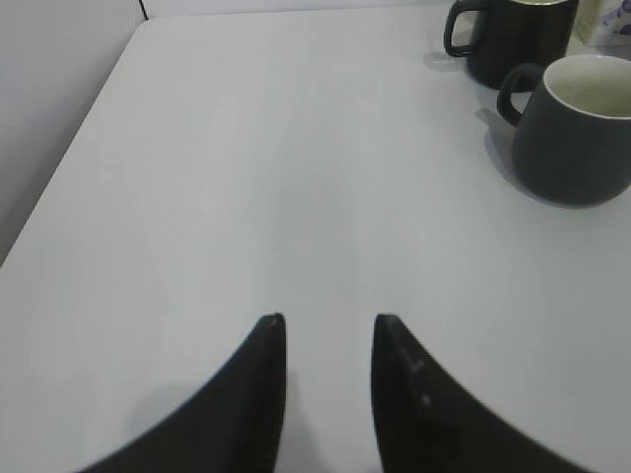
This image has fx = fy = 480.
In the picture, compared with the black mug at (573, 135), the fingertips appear lower.
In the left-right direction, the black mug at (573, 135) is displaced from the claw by 166 mm right.
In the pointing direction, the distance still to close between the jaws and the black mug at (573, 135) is 223 mm.
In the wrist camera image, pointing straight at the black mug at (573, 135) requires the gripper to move up.
